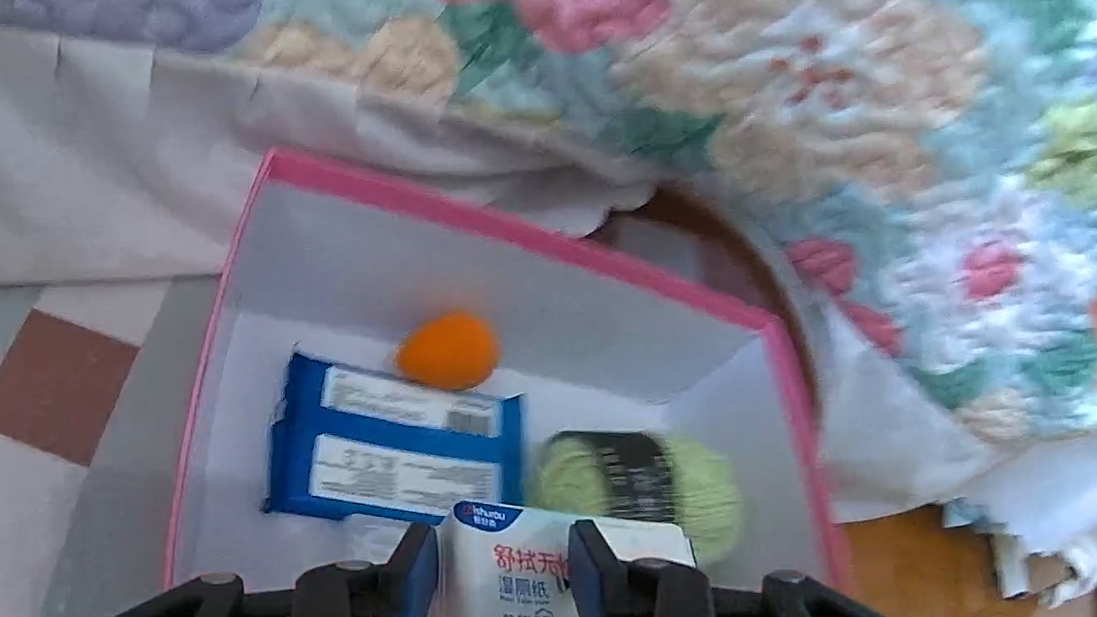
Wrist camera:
Q1. how wide the orange sponge is?
a: 1.8 inches b: 1.0 inches
A1. a

Q2. How far off is the floral quilt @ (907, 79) from whoever took this picture?
a: 3.7 inches b: 7.7 inches c: 33.9 inches d: 16.2 inches
A2. b

Q3. Pick the nearer of the orange sponge and the white tissue pack @ (503, 610).
a: the white tissue pack b: the orange sponge
A3. a

Q4. what depth is the blue wipes pack @ (359, 441) at
a: 11.0 inches b: 23.5 inches c: 5.1 inches d: 50.1 inches
A4. a

